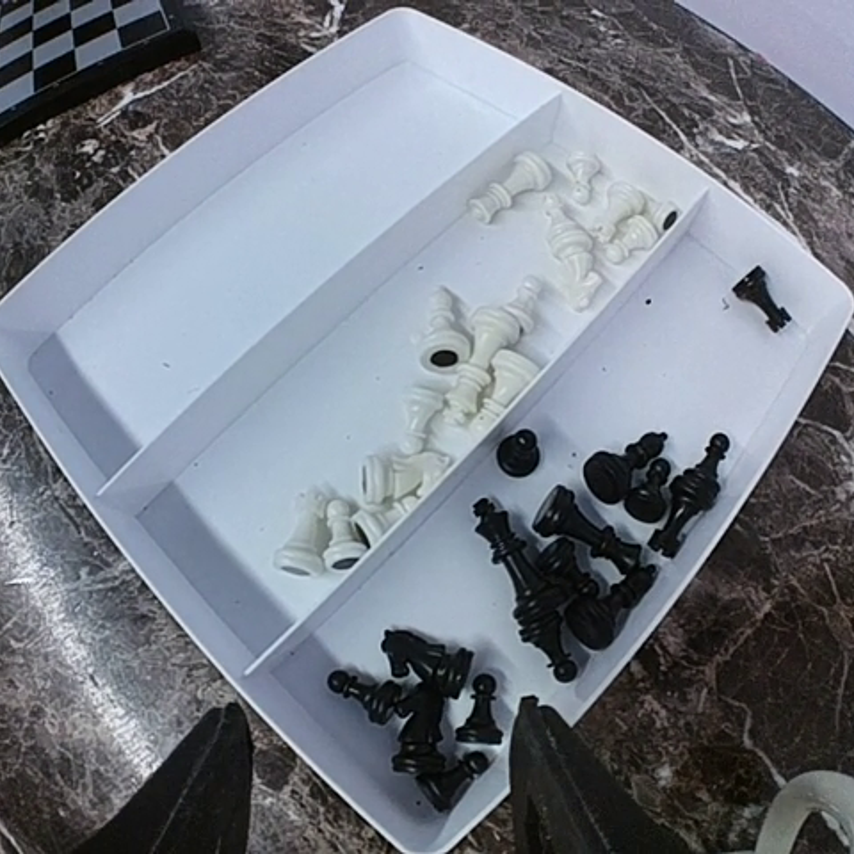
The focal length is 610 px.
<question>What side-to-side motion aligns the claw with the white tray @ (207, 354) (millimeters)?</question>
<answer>Left by 72 mm.</answer>
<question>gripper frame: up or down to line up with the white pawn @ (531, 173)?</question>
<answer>Up.</answer>
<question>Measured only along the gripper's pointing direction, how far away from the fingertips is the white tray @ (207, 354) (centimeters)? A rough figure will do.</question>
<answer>About 17 cm.</answer>
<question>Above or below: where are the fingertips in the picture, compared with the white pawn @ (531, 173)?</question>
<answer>Below.</answer>
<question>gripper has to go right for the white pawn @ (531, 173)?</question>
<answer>Yep.</answer>
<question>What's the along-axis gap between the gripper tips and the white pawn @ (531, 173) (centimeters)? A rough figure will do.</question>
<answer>About 21 cm.</answer>
